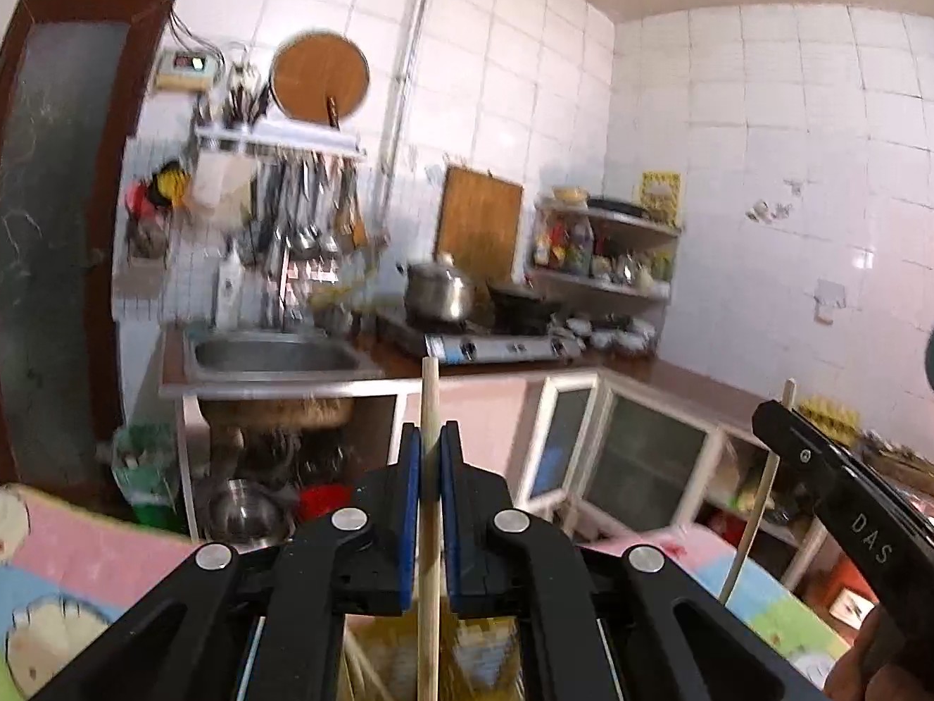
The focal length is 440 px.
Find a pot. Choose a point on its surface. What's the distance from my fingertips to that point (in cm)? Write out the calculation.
Where the fingertips would meet: at (427, 443), depth ~ 13.1 cm
Pot: at (438, 292), depth ~ 136.8 cm
Forward = object depth - fingertip depth = 136.8 - 13.1 = 123.7 cm
Right of the fingertips ~ 3.1 cm
Down from the fingertips ~ -15.1 cm
Total distance = sqrt(forward**2 + right**2 + down**2) = sqrt(123.7**2 + 3.1**2 + (-15.1)**2) = 124.7 cm
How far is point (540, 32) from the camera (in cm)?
178.0
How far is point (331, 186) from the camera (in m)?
1.439
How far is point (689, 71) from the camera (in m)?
1.716
